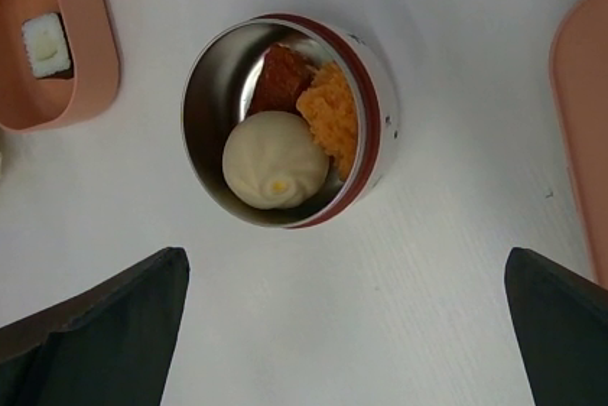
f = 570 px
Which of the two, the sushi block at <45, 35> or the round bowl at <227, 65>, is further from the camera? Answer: The sushi block.
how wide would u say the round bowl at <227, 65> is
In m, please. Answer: 0.120 m.
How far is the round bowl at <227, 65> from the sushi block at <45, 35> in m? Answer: 0.156 m.
